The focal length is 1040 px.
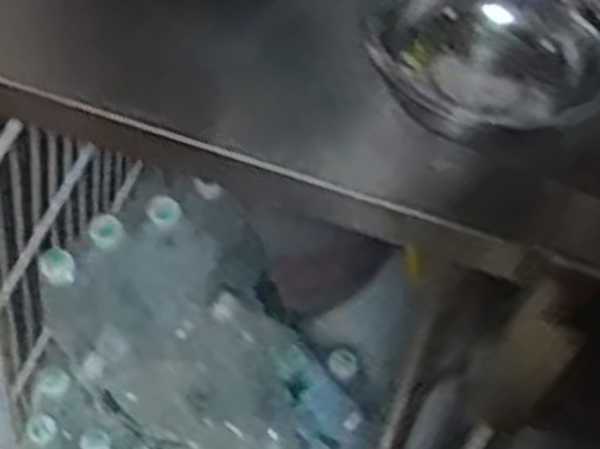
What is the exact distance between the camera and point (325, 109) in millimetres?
684

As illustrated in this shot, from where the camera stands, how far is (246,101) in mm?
703

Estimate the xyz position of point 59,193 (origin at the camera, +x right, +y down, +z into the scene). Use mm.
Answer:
(-252, -33, 1071)

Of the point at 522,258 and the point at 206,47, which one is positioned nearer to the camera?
the point at 522,258

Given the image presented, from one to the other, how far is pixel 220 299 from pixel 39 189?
21.6 centimetres

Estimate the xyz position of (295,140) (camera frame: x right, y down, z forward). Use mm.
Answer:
(-4, -55, 688)

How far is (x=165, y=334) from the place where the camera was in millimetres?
1006

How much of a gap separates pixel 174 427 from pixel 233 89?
422 mm

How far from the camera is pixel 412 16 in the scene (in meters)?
0.696

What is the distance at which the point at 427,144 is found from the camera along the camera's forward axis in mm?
663

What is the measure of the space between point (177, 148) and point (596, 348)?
1.078 feet

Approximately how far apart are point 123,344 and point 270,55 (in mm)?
431

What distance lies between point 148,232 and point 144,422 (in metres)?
0.198

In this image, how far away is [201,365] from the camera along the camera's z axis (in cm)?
101.3

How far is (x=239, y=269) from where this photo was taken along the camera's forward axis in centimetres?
117.1

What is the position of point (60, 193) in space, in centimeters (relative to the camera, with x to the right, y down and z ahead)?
(-25.1, -3.3, 107.2)

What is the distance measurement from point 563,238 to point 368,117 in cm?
15.0

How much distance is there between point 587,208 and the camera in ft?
2.217

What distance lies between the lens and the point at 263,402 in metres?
1.098
